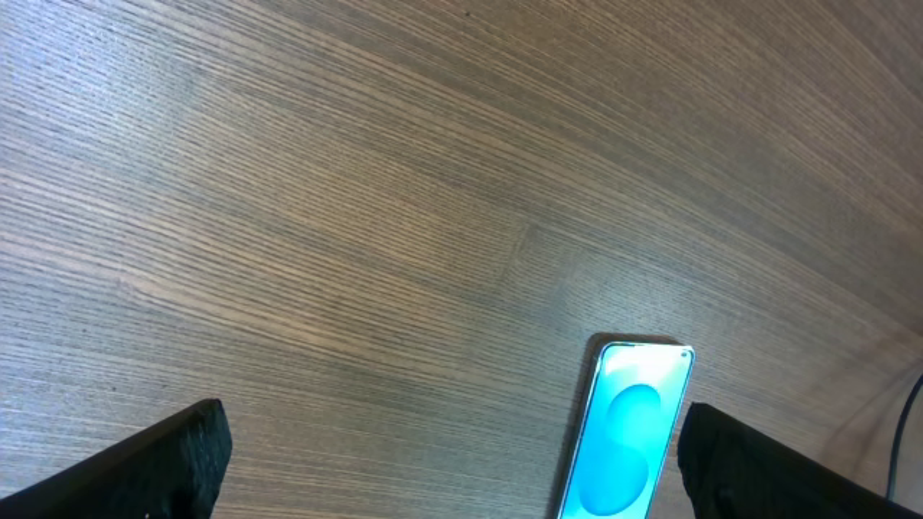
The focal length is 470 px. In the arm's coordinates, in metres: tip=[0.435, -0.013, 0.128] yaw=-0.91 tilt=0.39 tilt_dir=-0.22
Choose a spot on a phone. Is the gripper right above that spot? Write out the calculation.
Phone: at (639, 379)
Spot straight below the gripper: (371, 271)
Offset right in the picture: about 0.161 m
Offset up in the picture: about -0.077 m
Picture right, in the arm's axes = (cos(yaw), sin(yaw)) = (cos(-0.91), sin(-0.91)) = (0.614, -0.790)
Picture up, in the arm's axes = (-sin(yaw), cos(yaw)) = (0.790, 0.614)
Move = offset right * picture right + offset up * picture up = 0.161 * (0.614, -0.790) + (-0.077) * (0.790, 0.614) = (0.038, -0.174) m
New position = tip + move = (0.435, -0.013) + (0.038, -0.174) = (0.473, -0.187) m
Length of the move = sqrt(0.038^2 + (-0.174)^2) = 0.178 m
Lined up (within 0.02 m)? 0.178 >= 0.02, so no
